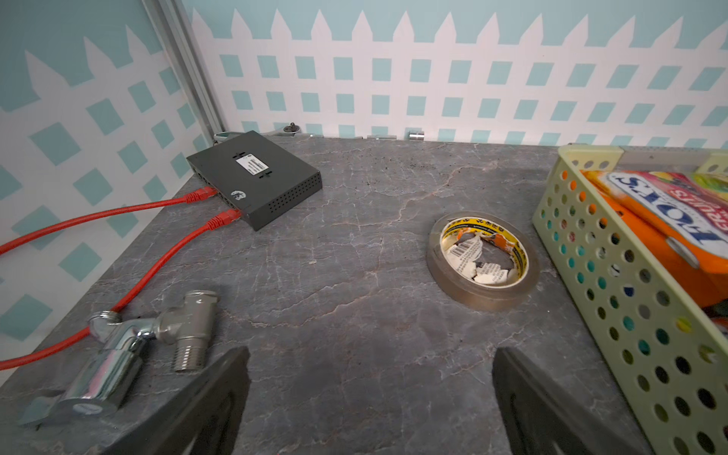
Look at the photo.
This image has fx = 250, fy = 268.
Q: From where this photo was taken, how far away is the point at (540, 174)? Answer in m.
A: 0.359 meters
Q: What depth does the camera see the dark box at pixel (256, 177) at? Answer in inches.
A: 12.2 inches
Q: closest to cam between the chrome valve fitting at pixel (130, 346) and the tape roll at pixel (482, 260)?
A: the chrome valve fitting
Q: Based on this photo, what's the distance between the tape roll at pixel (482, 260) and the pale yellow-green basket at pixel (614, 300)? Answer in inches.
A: 3.8 inches
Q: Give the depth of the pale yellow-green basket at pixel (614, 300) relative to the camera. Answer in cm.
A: 18.6 centimeters
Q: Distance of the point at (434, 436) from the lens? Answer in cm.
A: 16.3 centimeters
